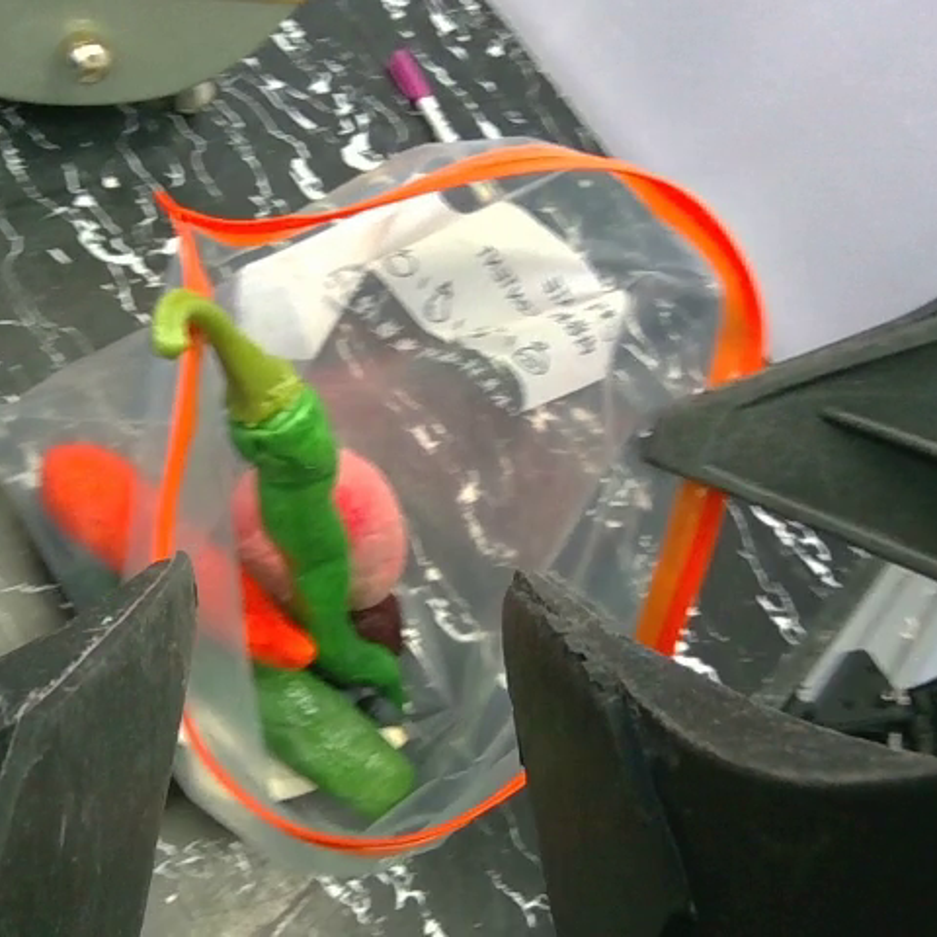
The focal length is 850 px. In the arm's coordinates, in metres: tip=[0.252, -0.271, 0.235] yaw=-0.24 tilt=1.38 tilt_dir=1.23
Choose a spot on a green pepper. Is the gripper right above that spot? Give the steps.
Green pepper: pixel (282, 434)
Going straight down, the gripper lands at: (84, 762)
Offset right in the image ≈ -0.005 m (as if seen from straight overhead; perspective puts the point's pixel right of the landing spot)
Offset up in the image ≈ 0.039 m
Image right, in the arm's axes = (cos(yaw), sin(yaw)) = (cos(-0.24), sin(-0.24)) = (0.971, -0.238)
Image up, in the arm's axes = (-sin(yaw), cos(yaw)) = (0.238, 0.971)
Move = offset right * image right + offset up * image up = -0.005 * (0.971, -0.238) + 0.039 * (0.238, 0.971) = (0.004, 0.039) m
New position = tip + move = (0.252, -0.271) + (0.004, 0.039) = (0.256, -0.232) m
Length of the move = sqrt(0.004^2 + 0.039^2) = 0.039 m
Lined up (within 0.02 m)? 0.039 >= 0.02, so no
